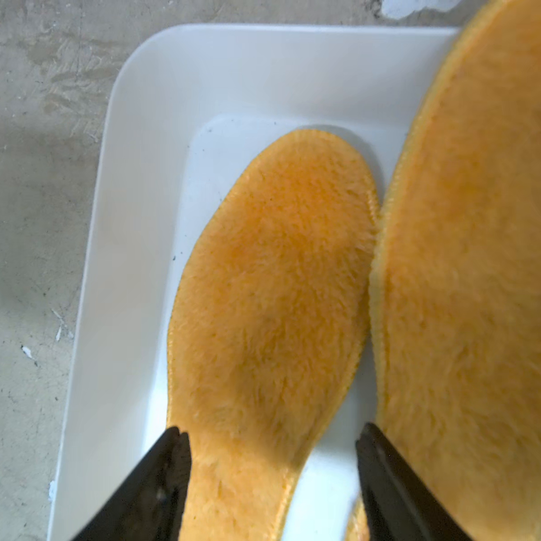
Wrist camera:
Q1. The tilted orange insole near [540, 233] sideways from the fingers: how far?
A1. Right 7.7 cm

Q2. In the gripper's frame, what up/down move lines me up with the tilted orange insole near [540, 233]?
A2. Up 5.8 cm

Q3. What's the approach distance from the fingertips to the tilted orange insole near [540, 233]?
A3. About 2.0 cm

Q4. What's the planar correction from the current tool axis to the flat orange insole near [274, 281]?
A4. Right 0.1 cm / up 3.2 cm

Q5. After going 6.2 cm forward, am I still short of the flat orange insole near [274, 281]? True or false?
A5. False

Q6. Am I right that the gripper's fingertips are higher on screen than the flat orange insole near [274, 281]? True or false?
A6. False

